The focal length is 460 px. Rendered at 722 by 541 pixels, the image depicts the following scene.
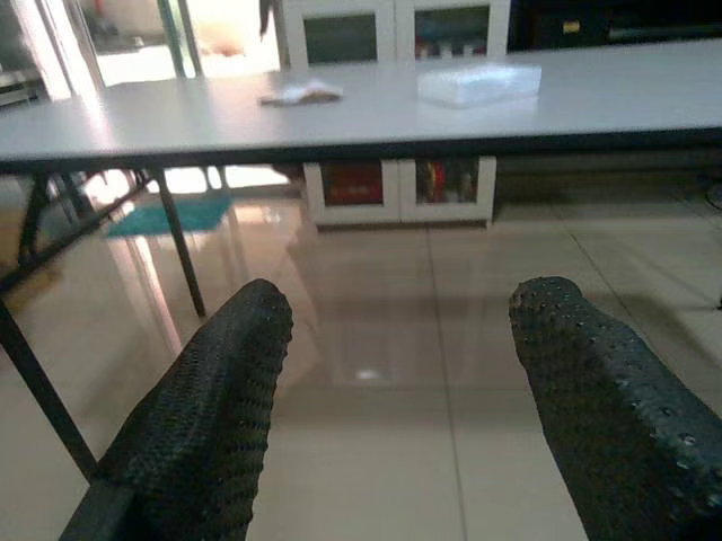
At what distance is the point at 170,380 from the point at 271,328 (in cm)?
2.4

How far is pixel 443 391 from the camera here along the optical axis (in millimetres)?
1061

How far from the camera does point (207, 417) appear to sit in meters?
0.063

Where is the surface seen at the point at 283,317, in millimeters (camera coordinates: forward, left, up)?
(96, 17, -10)

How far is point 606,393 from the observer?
2.58 inches

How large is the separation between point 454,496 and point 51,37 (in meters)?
1.801

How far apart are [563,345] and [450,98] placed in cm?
57.5

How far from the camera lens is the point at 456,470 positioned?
893 millimetres

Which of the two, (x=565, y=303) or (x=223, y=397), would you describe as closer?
(x=223, y=397)

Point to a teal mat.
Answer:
[201, 214]

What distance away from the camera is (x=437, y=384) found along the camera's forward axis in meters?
1.080

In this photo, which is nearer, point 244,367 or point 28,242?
point 244,367

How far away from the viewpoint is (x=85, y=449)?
86.0cm

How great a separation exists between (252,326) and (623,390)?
0.060m

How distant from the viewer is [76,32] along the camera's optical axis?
1.509 metres

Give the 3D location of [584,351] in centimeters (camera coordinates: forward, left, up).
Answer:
(7.3, -3.6, -1.3)

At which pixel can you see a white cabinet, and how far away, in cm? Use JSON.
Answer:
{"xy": [402, 34], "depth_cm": 131.6}

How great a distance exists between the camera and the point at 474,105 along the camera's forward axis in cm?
58.9

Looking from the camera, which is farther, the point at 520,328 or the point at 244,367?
the point at 520,328
